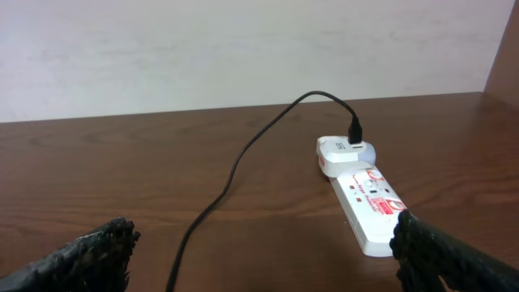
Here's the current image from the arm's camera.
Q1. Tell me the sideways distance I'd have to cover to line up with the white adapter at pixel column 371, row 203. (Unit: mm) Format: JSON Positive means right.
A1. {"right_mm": 128}

